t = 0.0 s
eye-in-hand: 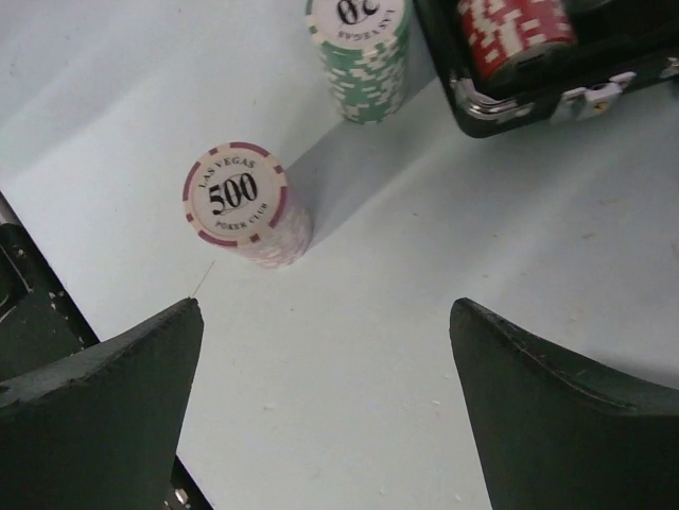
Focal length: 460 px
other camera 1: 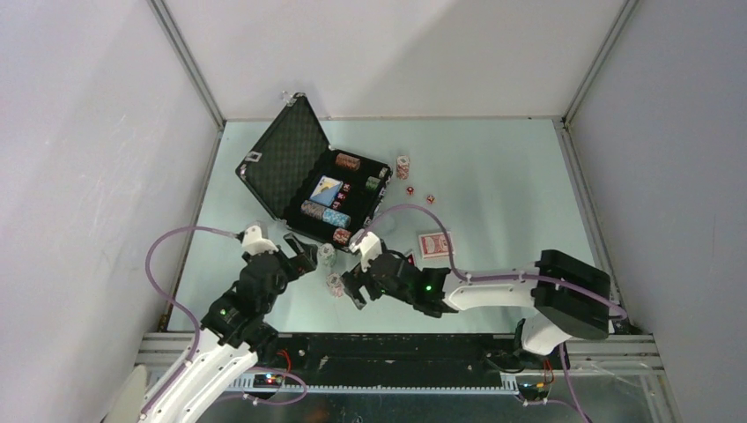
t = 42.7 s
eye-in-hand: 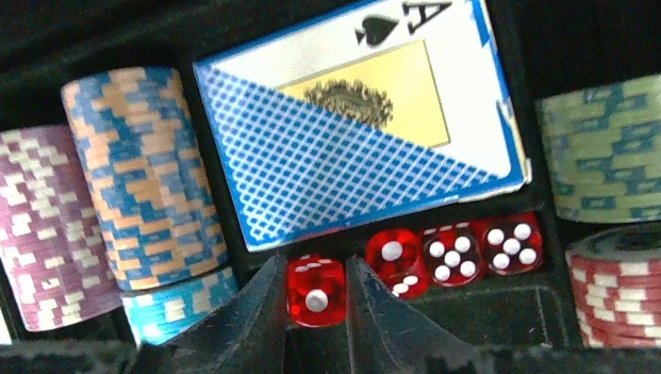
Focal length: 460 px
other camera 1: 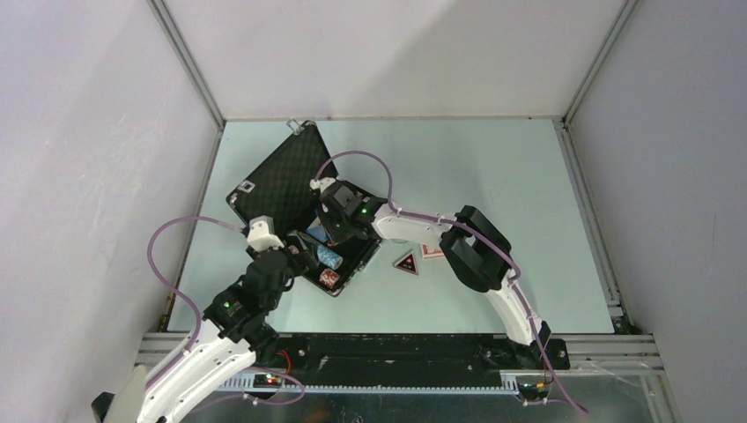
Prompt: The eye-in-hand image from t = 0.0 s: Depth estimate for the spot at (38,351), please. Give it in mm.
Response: 234

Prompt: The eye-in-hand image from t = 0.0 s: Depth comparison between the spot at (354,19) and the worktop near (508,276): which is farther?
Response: worktop near (508,276)

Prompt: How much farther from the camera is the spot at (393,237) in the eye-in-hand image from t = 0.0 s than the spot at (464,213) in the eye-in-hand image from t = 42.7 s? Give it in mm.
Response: 83

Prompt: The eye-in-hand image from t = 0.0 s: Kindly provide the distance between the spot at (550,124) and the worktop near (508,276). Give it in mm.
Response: 77

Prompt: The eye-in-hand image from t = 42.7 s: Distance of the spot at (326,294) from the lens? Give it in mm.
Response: 133

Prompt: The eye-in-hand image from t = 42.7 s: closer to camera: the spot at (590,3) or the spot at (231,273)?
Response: spot at (590,3)

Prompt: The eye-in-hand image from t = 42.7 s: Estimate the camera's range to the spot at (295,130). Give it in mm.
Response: 145

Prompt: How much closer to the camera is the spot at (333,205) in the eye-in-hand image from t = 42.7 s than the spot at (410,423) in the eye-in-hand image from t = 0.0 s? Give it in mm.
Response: 66

